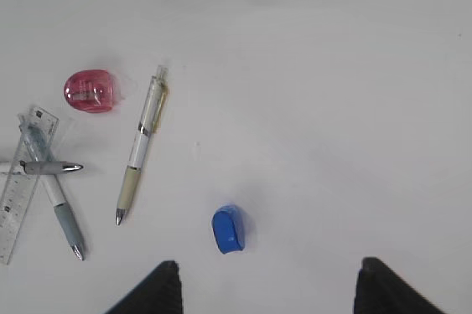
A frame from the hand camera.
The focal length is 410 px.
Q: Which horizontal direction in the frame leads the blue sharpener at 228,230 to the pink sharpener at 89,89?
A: Left
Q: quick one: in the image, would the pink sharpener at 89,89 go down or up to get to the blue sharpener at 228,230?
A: Down
